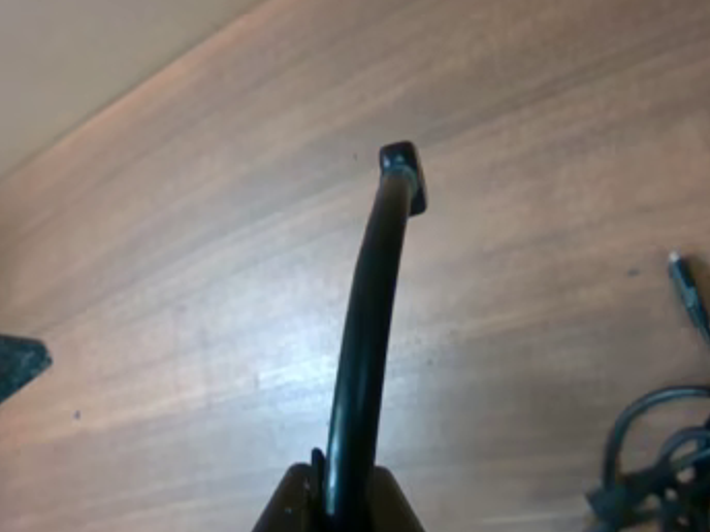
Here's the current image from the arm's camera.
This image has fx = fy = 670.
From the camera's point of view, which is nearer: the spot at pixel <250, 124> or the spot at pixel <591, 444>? The spot at pixel <591, 444>.
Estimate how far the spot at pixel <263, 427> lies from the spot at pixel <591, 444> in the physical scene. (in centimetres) 26.9 cm.
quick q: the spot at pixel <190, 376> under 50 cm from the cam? No.
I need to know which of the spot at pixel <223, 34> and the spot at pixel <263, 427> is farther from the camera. The spot at pixel <223, 34>.
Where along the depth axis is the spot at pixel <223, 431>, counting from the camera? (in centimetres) 58.7 cm.
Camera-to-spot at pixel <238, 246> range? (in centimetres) 62.0 cm.
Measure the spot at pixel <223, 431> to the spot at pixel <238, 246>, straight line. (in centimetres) 16.7 cm.
